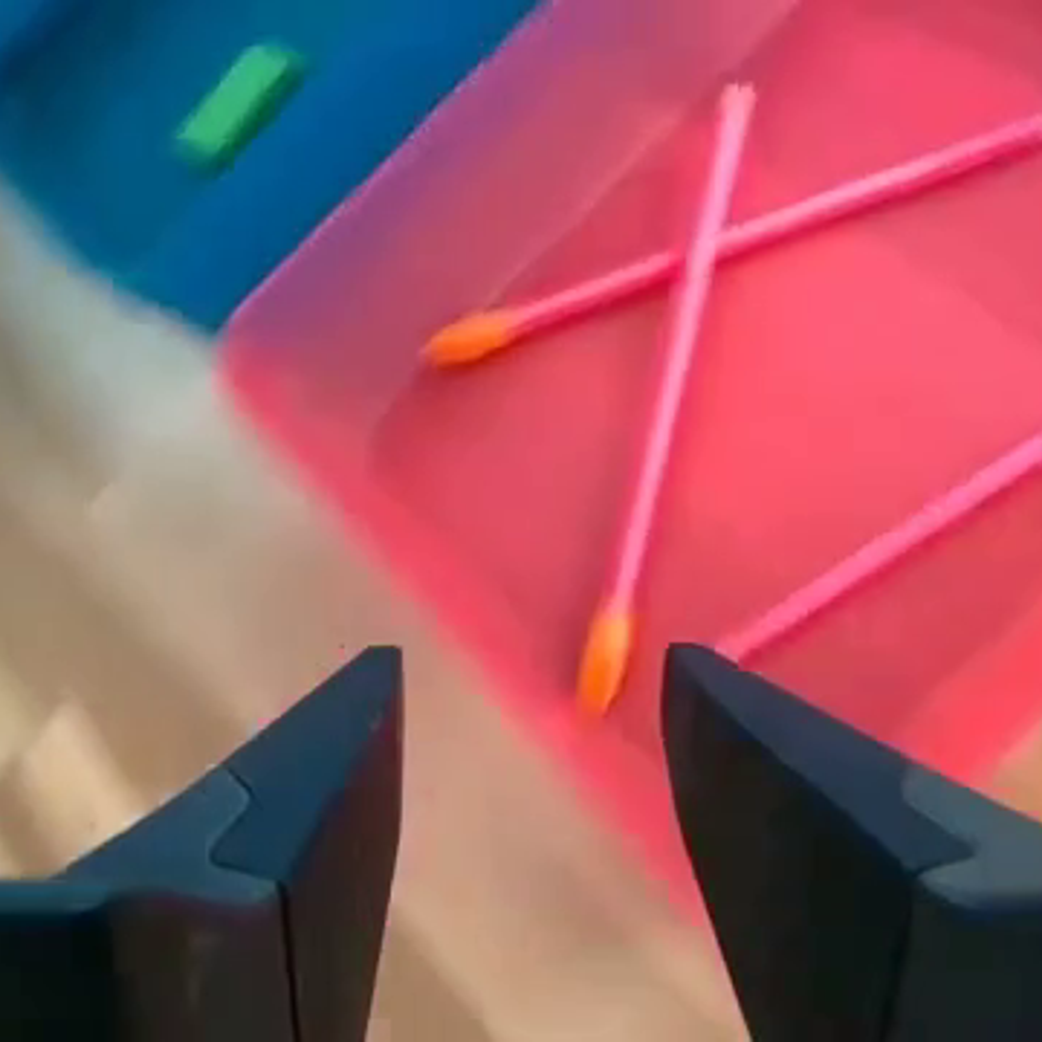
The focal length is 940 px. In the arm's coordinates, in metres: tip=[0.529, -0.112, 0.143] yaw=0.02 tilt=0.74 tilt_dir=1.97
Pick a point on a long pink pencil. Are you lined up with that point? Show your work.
Long pink pencil: at (615, 626)
Spot straight below the gripper: (679, 765)
Gap right in the image ≈ -0.013 m
Gap up in the image ≈ 0.035 m
Image right, in the arm's axes = (cos(yaw), sin(yaw)) = (cos(0.02), sin(0.02)) = (1.000, 0.020)
Image up, in the arm's axes = (-sin(yaw), cos(yaw)) = (-0.020, 1.000)
Move = gap right × image right + gap up × image up = -0.013 × (1.000, 0.020) + 0.035 × (-0.020, 1.000) = (-0.014, 0.035) m
Target = tip + move = (0.529, -0.112) + (-0.014, 0.035) = (0.515, -0.077) m
Distance to move = √((-0.014)² + 0.035²) = 0.038 m
Lined up (within 0.02 m)? 0.038 ≥ 0.02, so no
